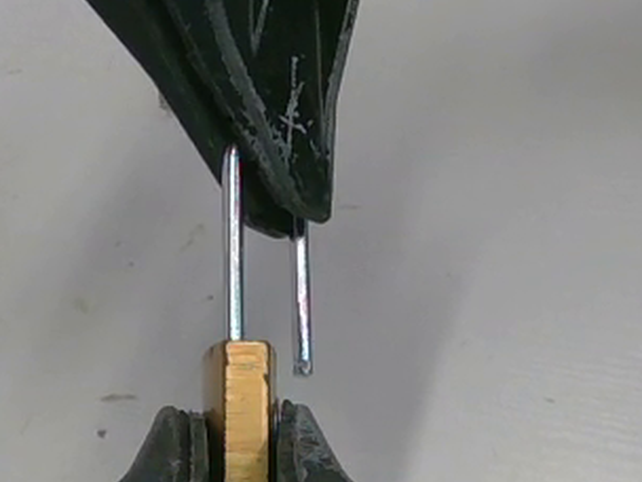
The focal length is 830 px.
**Question:** Is the surface at x=533, y=436 located more distant from the camera compared to the surface at x=300, y=53?
A. Yes
B. No
**Answer:** A

**Question:** How far off is the surface at x=560, y=387 from whoever took this picture?
A. 3 inches
B. 5 inches
C. 11 inches
**Answer:** C

**Question:** Does the gap between the lens and the surface at x=125, y=371 exceed 25 inches?
A. Yes
B. No
**Answer:** B

**Question:** Looking at this photo, what's the depth of the surface at x=79, y=106?
A. 9 inches
B. 18 inches
**Answer:** B

**Question:** Is the surface at x=216, y=195 less than 8 inches away from where the picture was taken?
A. Yes
B. No
**Answer:** B

**Question:** Compute the depth of the surface at x=100, y=191 in camera coordinates.
A. 4 inches
B. 16 inches
C. 8 inches
**Answer:** B

**Question:** Give me the direct distance from the surface at x=216, y=195 to the surface at x=560, y=387.
A. 52 inches
B. 14 inches
C. 7 inches
D. 27 inches
**Answer:** C

